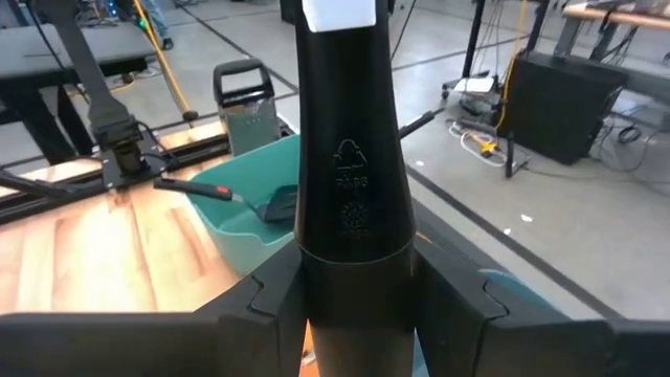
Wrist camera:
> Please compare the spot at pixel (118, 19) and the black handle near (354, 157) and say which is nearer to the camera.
The black handle near (354, 157).
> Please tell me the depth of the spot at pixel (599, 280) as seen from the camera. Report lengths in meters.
Approximately 1.529 meters.
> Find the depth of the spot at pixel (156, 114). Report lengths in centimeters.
Approximately 301.4 centimeters.
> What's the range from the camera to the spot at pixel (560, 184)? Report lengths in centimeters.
Approximately 207.0 centimeters.
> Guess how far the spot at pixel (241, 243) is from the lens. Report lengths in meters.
Approximately 0.472 meters.
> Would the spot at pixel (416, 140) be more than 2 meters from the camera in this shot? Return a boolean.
True
